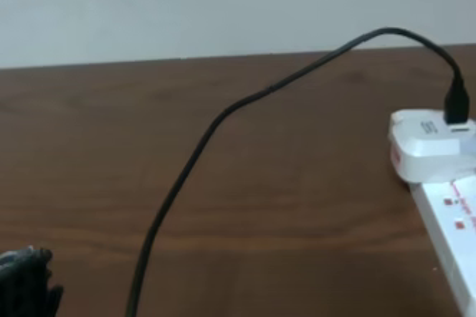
- distance left right from fingers to the white adapter at pixel (x=475, y=215)? Answer in cm. Reply in plain English.
- Estimate: 13.7 cm to the right.
- What distance along the pointing axis separates the jaws from the white adapter at pixel (x=475, y=215)? Answer in cm. Reply in plain English.
- Around 18.2 cm to go.
